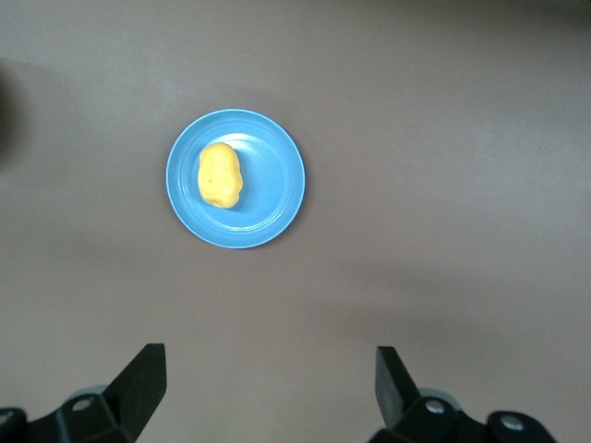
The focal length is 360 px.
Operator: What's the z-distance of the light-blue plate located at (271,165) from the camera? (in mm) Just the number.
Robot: 523
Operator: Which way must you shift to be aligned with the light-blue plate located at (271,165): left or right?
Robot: left
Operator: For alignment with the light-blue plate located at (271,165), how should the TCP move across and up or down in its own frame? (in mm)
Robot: left: 23, up: 101
